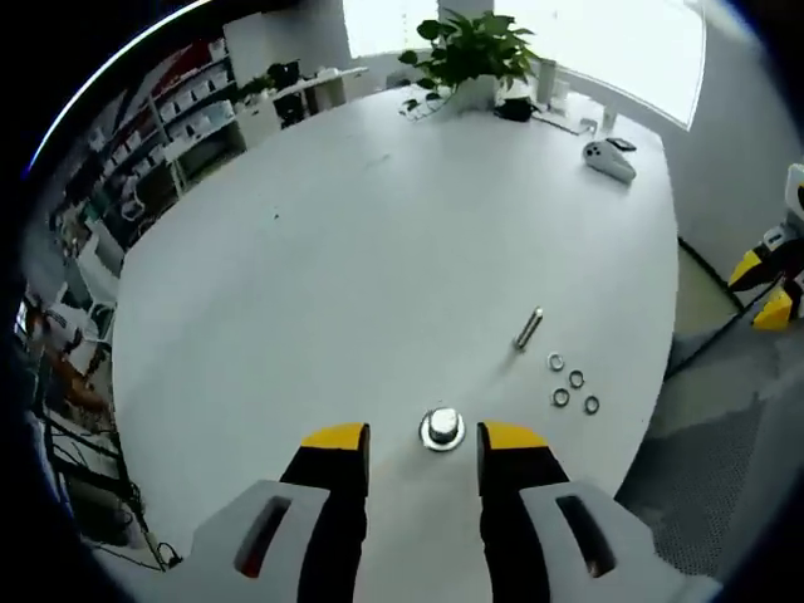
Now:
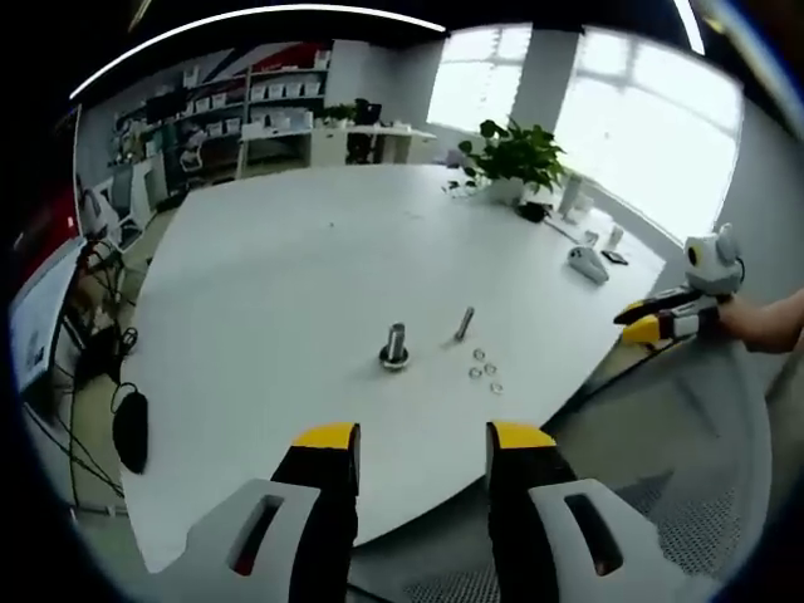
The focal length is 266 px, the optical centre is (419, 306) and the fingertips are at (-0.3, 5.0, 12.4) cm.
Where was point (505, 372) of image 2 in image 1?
[594, 374]
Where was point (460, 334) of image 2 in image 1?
[522, 342]
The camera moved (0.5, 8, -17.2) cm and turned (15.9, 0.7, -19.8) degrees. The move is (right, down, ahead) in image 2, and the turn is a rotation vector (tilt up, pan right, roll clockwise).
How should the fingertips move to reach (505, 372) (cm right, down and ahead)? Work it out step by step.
Match in image 1: (594, 374)
Lens distortion: too large to triangulate
Depth ~ 35.8 cm
Right of the camera ~ 12.3 cm
Down from the camera ~ 9.5 cm
From the fingertips = (right, down, depth) - fingertips = (12.3, 9.5, 35.8) - (-0.3, 5.0, 12.4) = (12.6, 4.5, 23.4) cm
If I closed now, would that point be between the fingertips? no
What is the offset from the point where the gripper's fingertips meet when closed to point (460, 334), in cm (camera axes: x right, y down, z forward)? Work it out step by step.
Match in image 1: (522, 342)
Lens distortion: small
Corrected for the turn = (522, 342) rotated by (-15.9, -0.7, 19.8) degrees = (495, 457)
Parallax in y = 457 - 334 = 123 px
Pixels from centre = 457 - 306 = 151 px
Depth = (focal length * move down - pixels from centre * move ahead) / parallax = (266 * 8 - 151 * (-17.2)) / 123 = (2128 - (-2597.2)) / 123 = 4725.2 / 123 = 38.4 cm
Right of the camera ~ 6.0 cm
Down from the camera ~ 4.2 cm
From the fingertips = (right, down, depth) - fingertips = (6.0, 4.2, 38.4) - (-0.3, 5.0, 12.4) = (6.3, -0.8, 26.0) cm
If I closed now, would that point be between the fingertips? no
